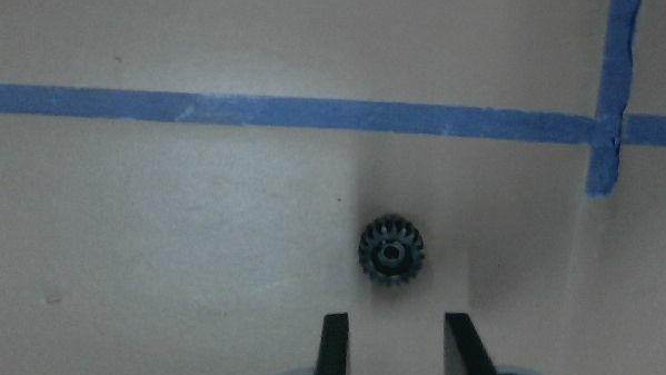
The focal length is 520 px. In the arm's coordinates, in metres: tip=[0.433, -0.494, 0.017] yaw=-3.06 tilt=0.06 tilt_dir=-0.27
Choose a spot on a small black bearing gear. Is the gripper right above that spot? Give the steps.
Small black bearing gear: pixel (389, 248)
Where the gripper would land: (395, 314)
Gap right in the image ~ -0.002 m
Gap up in the image ~ 0.026 m
Image right, in the arm's axes = (cos(yaw), sin(yaw)) = (cos(-3.06), sin(-3.06)) = (-0.997, -0.082)
Image up, in the arm's axes = (-sin(yaw), cos(yaw)) = (0.082, -0.997)
Move = gap right * image right + gap up * image up = -0.002 * (-0.997, -0.082) + 0.026 * (0.082, -0.997) = (0.004, -0.026) m
New position = tip + move = (0.433, -0.494) + (0.004, -0.026) = (0.437, -0.520) m
Distance to move = sqrt(0.004**2 + (-0.026)**2) = 0.026 m
Lined up (within 0.02 m)? 0.026 >= 0.02, so no
